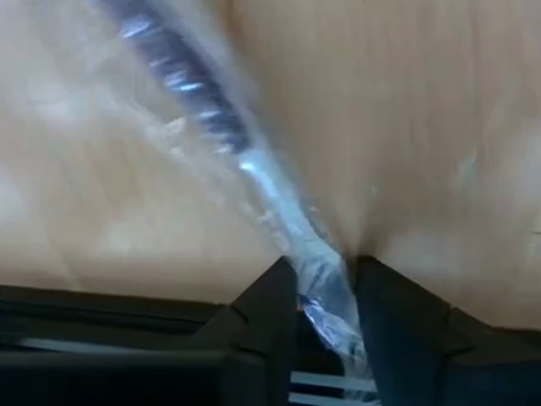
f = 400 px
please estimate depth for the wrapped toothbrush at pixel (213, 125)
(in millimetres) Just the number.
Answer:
89
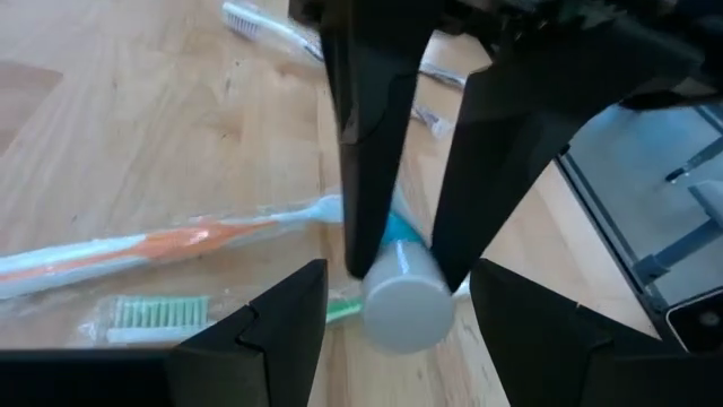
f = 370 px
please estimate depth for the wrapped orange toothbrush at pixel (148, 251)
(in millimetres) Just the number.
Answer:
145
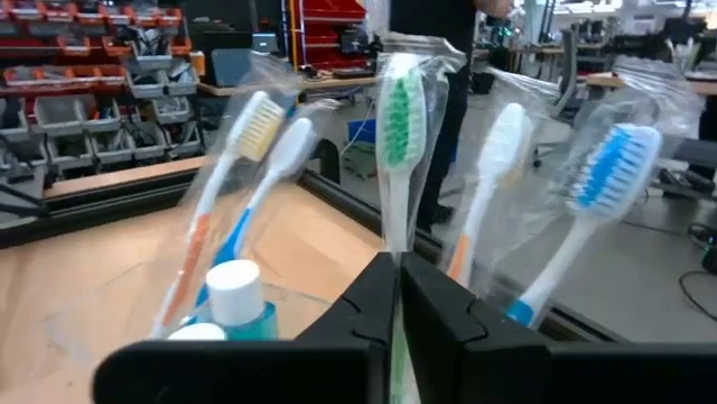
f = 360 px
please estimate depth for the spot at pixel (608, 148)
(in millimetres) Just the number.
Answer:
113
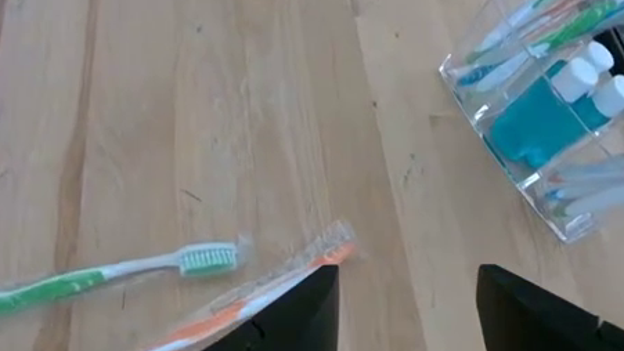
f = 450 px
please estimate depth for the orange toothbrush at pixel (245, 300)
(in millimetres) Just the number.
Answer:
245
